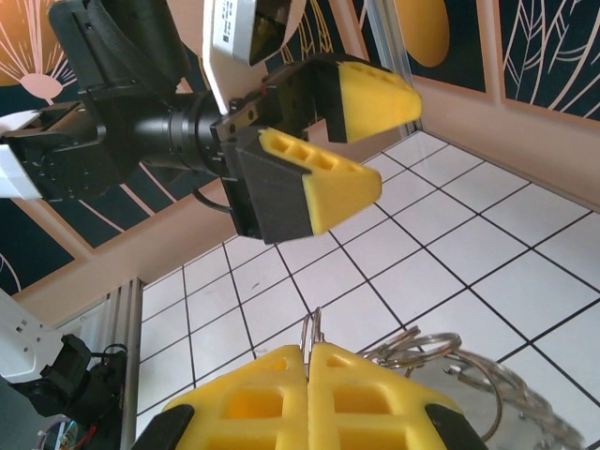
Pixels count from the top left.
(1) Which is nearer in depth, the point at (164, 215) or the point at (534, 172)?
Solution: the point at (534, 172)
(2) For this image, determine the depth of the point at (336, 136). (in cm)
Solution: 28.5cm
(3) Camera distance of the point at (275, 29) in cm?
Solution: 20.7cm
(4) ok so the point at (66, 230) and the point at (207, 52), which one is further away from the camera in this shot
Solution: the point at (66, 230)
